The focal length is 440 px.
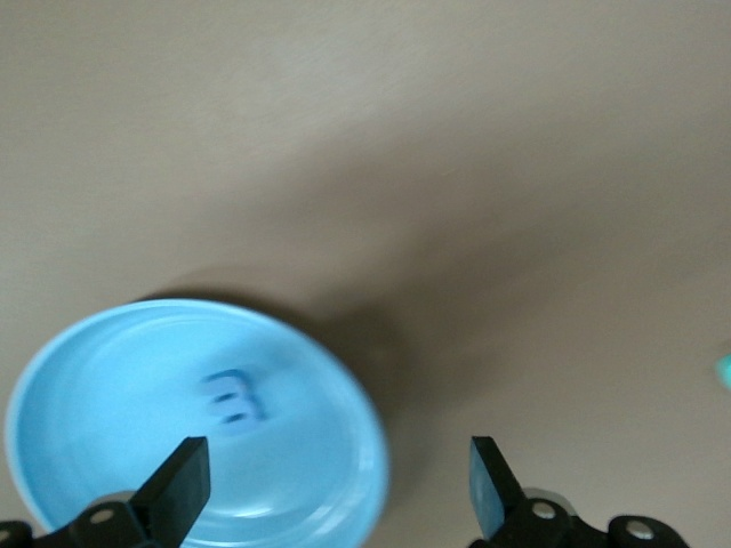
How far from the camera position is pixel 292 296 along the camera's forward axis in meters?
0.232

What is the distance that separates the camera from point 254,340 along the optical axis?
23.3 centimetres

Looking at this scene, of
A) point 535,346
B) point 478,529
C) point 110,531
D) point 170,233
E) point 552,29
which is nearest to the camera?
point 110,531

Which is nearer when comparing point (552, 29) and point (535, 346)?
point (552, 29)

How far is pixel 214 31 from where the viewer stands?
0.192m

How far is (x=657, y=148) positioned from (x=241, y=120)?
197mm

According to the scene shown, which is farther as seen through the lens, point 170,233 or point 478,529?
point 478,529

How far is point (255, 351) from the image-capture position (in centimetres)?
23.5

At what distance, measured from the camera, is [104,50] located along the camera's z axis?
19.4 centimetres

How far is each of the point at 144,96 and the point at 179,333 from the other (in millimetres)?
116

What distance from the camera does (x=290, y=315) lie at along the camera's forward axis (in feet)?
0.772

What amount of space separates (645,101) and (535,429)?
0.183 meters

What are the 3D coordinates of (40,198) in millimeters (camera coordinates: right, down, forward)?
(-161, -40, 215)

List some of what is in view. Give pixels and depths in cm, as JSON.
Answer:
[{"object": "blue plate", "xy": [80, 388], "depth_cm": 24.0}]

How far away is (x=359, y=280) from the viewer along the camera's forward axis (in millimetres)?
229

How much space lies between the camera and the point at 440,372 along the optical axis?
0.247 meters

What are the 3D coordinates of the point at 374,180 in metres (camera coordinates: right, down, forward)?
(0.002, -0.047, 0.214)

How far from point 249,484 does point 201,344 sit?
95mm
